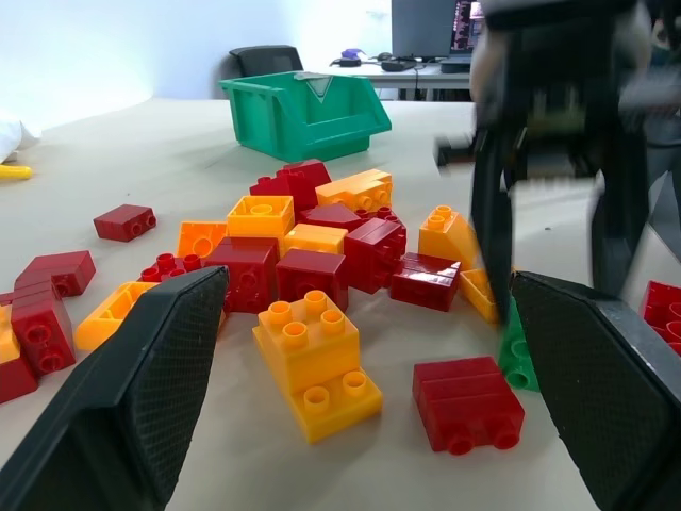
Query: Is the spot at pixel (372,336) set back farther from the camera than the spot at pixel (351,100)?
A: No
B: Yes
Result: A: No
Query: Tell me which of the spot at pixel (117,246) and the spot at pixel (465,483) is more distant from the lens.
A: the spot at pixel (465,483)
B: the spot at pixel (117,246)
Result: B: the spot at pixel (117,246)
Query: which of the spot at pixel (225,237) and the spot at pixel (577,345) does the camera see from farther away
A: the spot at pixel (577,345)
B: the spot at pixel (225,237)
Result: B: the spot at pixel (225,237)
